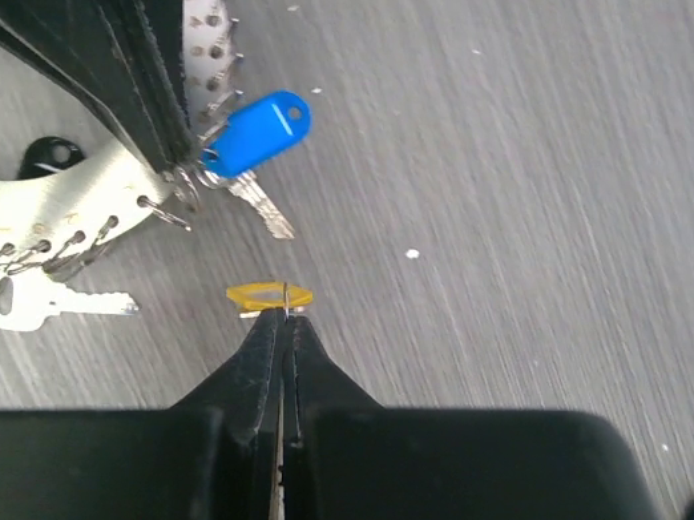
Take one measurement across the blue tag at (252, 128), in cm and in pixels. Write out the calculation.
Real size ≈ 2.1 cm
Edge pixels: (242, 109), (269, 158)
Size in the image = √((269 − 242)² + (158 − 109)²) = 56 px
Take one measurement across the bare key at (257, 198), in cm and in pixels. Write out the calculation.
Real size ≈ 3.3 cm
Edge pixels: (237, 177), (293, 235)
Size in the image = √((293 − 237)² + (235 − 177)²) = 81 px
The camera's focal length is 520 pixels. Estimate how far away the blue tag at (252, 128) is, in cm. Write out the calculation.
Depth = focal length × real size ÷ size in the image = 520 × 2.1 ÷ 56 = 19.5 cm
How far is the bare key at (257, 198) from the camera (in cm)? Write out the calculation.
Depth = focal length × real size ÷ size in the image = 520 × 3.3 ÷ 81 = 21.2 cm
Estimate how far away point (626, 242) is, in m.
0.254
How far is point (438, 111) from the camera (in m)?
0.229
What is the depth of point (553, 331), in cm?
24.5
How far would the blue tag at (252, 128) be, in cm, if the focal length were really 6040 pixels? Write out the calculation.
Depth = focal length × real size ÷ size in the image = 6040 × 2.1 ÷ 56 = 226.5 cm
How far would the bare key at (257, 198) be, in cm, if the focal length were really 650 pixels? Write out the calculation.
Depth = focal length × real size ÷ size in the image = 650 × 3.3 ÷ 81 = 26.5 cm
